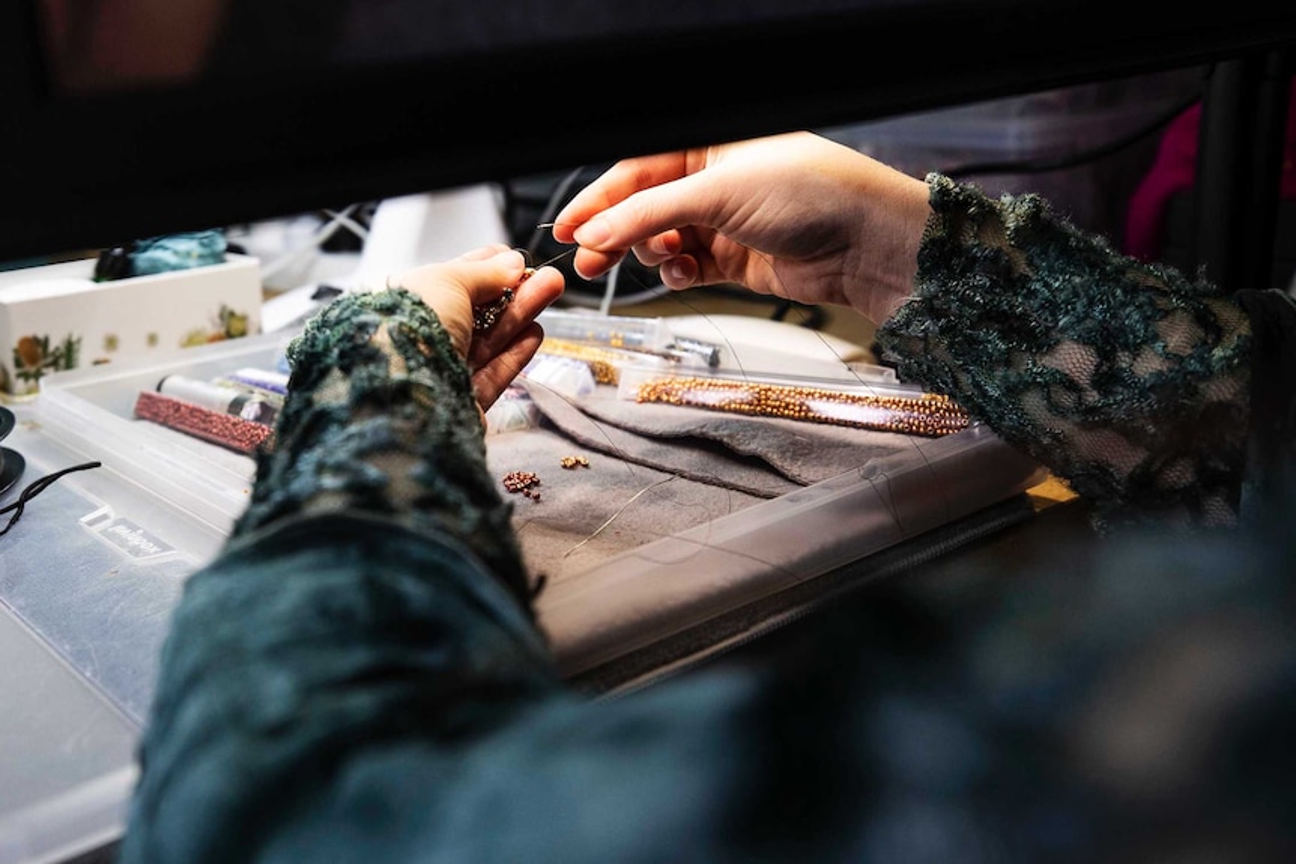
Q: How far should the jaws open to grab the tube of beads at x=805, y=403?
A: 1.6 cm
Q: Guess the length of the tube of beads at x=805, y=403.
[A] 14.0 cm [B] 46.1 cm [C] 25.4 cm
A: A
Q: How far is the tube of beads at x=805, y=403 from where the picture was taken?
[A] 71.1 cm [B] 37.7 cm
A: A
